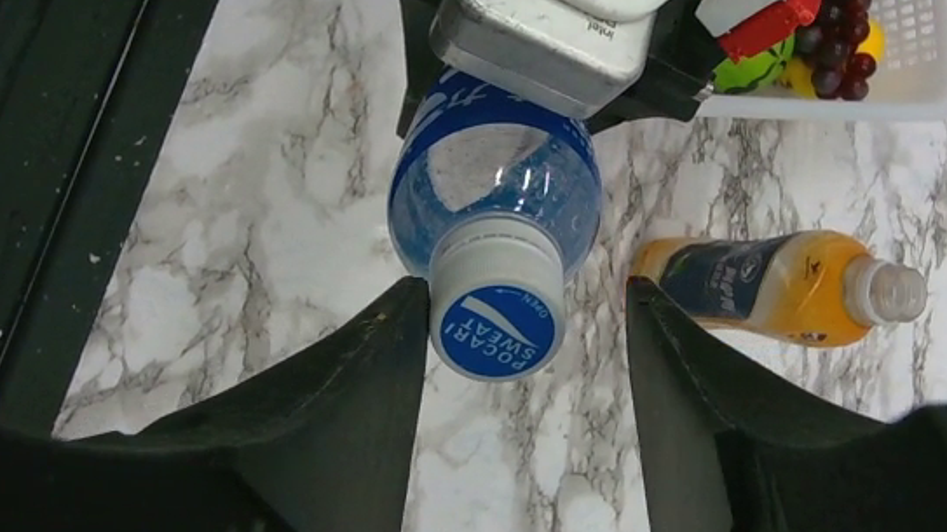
| the white cap @ (x=497, y=271) width estimate | 1.1in. |
| nearest to cam (the white cap @ (x=497, y=271)|the bottle @ (x=492, y=204)) | The white cap. |
